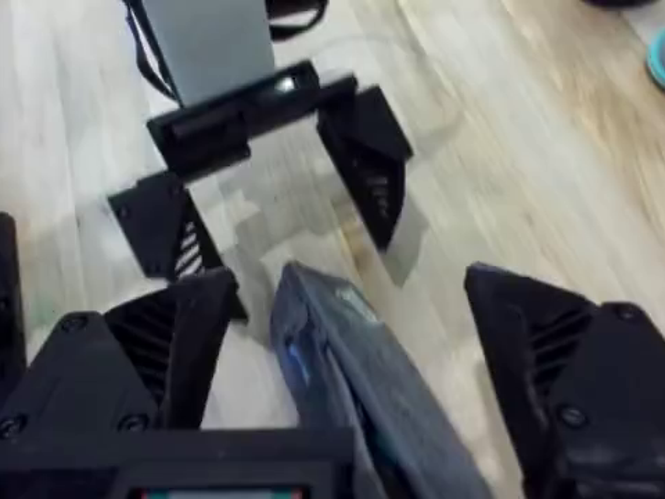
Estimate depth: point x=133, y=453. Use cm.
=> 10.1 centimetres
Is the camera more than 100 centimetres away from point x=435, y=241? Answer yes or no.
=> No
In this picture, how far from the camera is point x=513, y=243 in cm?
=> 40.2 centimetres
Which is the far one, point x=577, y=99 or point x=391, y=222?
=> Point x=577, y=99
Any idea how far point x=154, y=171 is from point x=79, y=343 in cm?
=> 38.0 centimetres
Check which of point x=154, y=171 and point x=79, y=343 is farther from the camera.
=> Point x=154, y=171
